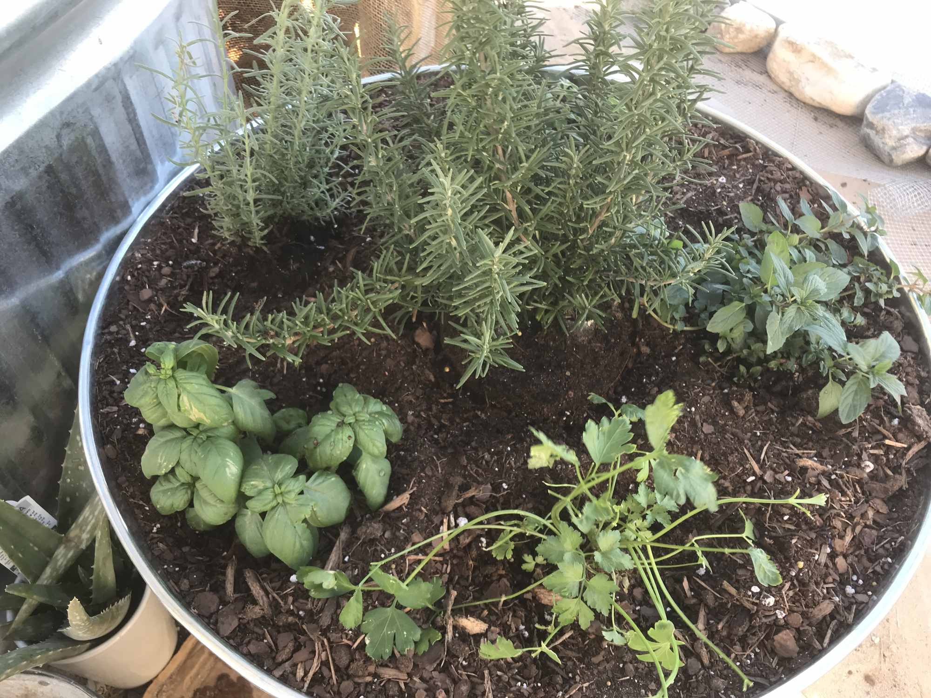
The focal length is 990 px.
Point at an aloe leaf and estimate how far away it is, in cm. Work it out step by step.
Location: (66, 552)
Edge pixels: (12, 630), (101, 502)
Apparent size = sqrt((101 - 12)^2 + (630 - 502)^2) = 156 px
Actual size ≈ 13.0 cm
Distance = focal length * actual size / apparent size = 990 * 13.0 / 156 = 82.5 cm
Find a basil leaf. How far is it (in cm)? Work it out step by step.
Location: (219, 466)
Edge pixels: (210, 438), (232, 502)
Apparent size = sqrt((232 - 210)^2 + (502 - 438)^2) = 68 px
Actual size ≈ 4.8 cm
Distance = focal length * actual size / apparent size = 990 * 4.8 / 68 = 69.9 cm
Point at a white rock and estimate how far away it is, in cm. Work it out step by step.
Location: (822, 71)
Edge pixels: (772, 46), (872, 96)
Apparent size = sqrt((872 - 772)^2 + (96 - 46)^2) = 112 px
Actual size ≈ 14.9 cm
Distance = focal length * actual size / apparent size = 990 * 14.9 / 112 = 131.7 cm
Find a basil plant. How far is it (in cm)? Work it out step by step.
Location: (237, 457)
Edge pixels: (124, 395), (382, 498)
Apparent size = sqrt((382 - 124)^2 + (498 - 395)^2) = 278 px
Actual size ≈ 20.4 cm
Distance = focal length * actual size / apparent size = 990 * 20.4 / 278 = 72.6 cm
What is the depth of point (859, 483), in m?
0.808
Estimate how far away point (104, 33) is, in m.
0.789
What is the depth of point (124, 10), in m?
0.802
